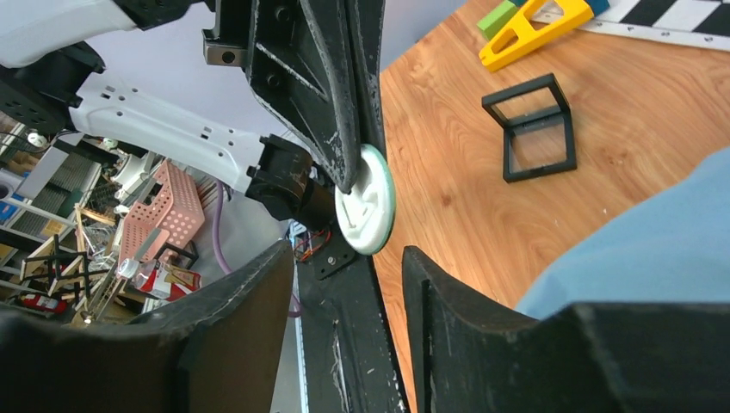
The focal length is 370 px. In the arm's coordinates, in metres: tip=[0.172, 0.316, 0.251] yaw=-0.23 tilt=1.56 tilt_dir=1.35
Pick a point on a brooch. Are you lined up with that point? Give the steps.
Brooch: pixel (366, 206)
Spot straight below the gripper: (528, 373)
Error right in the picture ≈ 0.019 m, after correcting for the viewing angle (in raw pixels, the point is left of the landing spot)
Error up in the picture ≈ 0.005 m
Picture right, in the arm's axes = (cos(yaw), sin(yaw)) = (cos(-0.23), sin(-0.23)) = (0.974, -0.228)
Picture up, in the arm's axes = (-sin(yaw), cos(yaw)) = (0.228, 0.974)
Move = error right × picture right + error up × picture up = 0.019 × (0.974, -0.228) + 0.005 × (0.228, 0.974) = (0.020, 0.001) m
Target = tip + move = (0.172, 0.316) + (0.020, 0.001) = (0.192, 0.317) m
Distance to move = √(0.020² + 0.001²) = 0.02002 m
Lined up (within 0.02 m)? 0.02002 ≥ 0.02, so no
